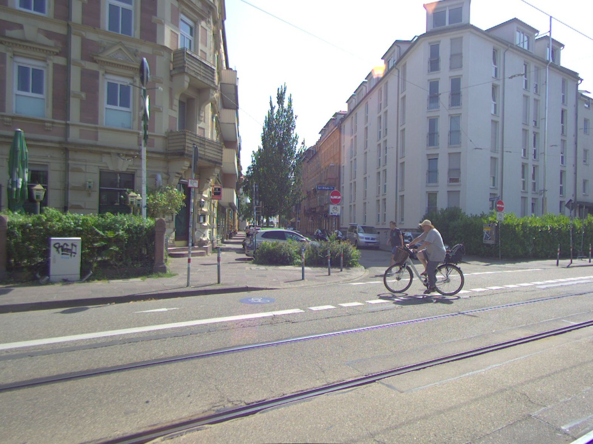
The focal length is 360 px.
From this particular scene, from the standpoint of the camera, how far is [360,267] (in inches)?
552

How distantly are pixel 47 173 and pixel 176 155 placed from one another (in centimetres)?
467

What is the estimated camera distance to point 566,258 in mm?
18642

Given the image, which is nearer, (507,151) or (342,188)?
(507,151)

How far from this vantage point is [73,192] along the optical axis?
14265 mm

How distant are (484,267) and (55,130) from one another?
685 inches

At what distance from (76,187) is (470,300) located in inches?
555

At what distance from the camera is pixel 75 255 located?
8852 millimetres

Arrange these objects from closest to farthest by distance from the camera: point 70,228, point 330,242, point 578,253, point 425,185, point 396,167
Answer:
point 70,228
point 330,242
point 578,253
point 425,185
point 396,167

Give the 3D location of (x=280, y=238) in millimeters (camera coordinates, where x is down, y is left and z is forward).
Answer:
(690, 725, 16307)

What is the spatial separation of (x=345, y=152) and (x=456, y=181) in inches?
885

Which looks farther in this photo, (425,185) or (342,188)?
(342,188)

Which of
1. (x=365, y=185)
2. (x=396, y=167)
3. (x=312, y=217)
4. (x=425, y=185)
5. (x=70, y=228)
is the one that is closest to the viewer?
(x=70, y=228)

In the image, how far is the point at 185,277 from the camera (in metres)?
9.86

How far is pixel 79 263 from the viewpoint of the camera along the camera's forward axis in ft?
30.4

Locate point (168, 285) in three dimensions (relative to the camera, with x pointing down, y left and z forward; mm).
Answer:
(1430, 2959, 8542)

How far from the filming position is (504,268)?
14.0 meters

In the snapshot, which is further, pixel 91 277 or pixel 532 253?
pixel 532 253

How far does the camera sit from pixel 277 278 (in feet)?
34.2

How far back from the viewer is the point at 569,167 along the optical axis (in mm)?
33900

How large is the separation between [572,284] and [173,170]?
14730 mm

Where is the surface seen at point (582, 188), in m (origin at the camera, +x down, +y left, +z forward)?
(-3.20, -28.37, 35.51)

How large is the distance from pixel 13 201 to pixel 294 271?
9.01 m
